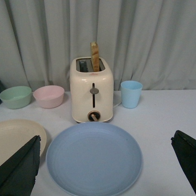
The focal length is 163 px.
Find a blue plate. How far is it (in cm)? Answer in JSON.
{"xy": [93, 158], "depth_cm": 39.6}
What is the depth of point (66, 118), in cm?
55.1
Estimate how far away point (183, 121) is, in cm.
52.2
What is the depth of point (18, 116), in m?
0.564
